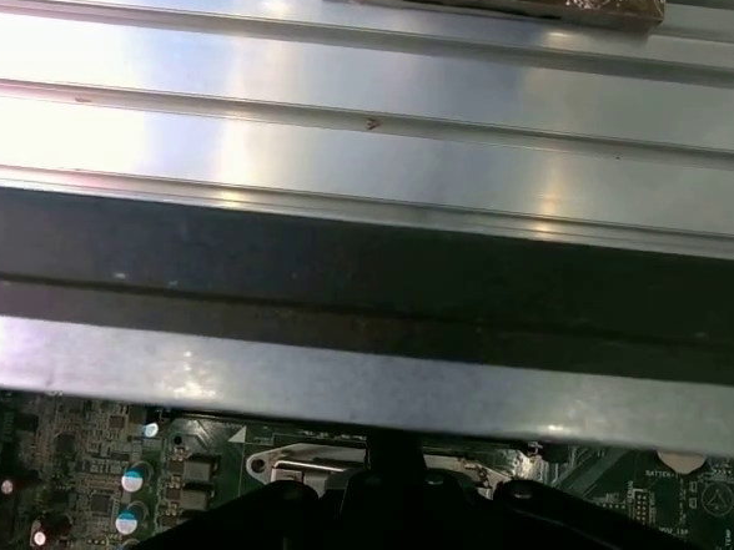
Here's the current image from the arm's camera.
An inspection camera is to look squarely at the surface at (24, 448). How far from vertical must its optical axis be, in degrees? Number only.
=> 2
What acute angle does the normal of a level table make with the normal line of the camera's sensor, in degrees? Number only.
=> 2
